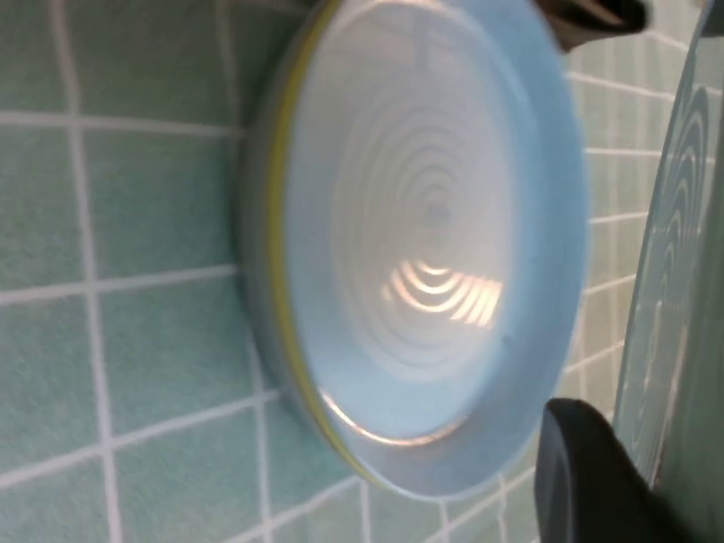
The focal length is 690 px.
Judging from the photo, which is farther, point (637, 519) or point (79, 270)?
point (79, 270)

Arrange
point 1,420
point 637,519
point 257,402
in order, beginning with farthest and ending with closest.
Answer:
point 257,402
point 1,420
point 637,519

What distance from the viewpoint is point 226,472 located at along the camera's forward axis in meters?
0.203

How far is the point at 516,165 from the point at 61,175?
7.79 inches

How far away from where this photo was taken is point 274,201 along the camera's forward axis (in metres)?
0.181

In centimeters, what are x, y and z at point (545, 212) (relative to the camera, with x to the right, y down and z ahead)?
(8.2, -3.0, 31.3)

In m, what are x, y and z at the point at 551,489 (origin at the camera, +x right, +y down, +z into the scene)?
(0.028, 0.032, 0.105)

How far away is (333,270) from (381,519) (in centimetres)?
10.1

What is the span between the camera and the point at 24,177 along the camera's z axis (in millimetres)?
158

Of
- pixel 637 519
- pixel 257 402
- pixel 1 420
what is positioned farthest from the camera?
pixel 257 402

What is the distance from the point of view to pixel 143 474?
18.3 cm

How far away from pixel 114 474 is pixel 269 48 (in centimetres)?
13.0

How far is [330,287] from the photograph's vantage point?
22.4cm

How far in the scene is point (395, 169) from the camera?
0.245 metres

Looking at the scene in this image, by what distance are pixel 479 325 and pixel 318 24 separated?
5.63 inches

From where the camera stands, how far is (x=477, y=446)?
0.892 ft

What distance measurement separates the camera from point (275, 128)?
0.612 feet

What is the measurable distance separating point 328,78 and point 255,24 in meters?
0.027

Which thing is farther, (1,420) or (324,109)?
(324,109)

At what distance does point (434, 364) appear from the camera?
0.880 ft

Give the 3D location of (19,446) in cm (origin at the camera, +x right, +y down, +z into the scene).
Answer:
(-7.9, 3.9, 15.9)

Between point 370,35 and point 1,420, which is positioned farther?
point 370,35

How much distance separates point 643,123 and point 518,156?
0.180m
